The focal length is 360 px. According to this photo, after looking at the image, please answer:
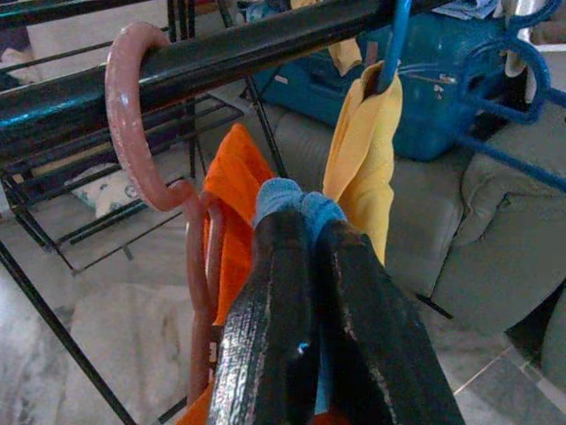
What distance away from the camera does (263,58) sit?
13.5 cm

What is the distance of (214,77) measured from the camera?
124 millimetres

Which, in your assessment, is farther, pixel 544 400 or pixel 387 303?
pixel 544 400

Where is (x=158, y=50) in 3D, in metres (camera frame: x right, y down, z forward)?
(-0.041, -0.052, 0.113)

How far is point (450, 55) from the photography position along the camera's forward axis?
1.935 feet

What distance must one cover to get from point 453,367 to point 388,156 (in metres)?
0.802

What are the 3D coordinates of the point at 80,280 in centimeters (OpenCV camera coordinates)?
(-60.3, 19.2, 103.2)

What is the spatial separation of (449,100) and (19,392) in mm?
1124

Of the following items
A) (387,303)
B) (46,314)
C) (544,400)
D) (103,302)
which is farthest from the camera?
(103,302)

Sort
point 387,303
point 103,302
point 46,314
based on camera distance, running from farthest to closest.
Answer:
point 103,302 → point 46,314 → point 387,303

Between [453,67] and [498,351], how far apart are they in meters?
0.658

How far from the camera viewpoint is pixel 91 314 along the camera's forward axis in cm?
95.3

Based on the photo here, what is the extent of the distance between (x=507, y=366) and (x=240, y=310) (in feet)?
3.189

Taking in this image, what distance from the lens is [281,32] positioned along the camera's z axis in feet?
0.451

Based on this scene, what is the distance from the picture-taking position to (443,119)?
65.1 centimetres

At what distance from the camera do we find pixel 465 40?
0.595 m

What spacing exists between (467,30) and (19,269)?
854mm

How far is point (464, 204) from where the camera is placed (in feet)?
2.162

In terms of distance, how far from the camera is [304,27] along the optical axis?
0.143 metres

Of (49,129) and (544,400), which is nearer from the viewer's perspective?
(49,129)

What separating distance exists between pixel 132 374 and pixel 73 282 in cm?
35.9

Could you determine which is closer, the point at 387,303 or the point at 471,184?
the point at 387,303

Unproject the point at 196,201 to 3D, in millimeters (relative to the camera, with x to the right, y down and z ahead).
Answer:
(-36, -5, 141)
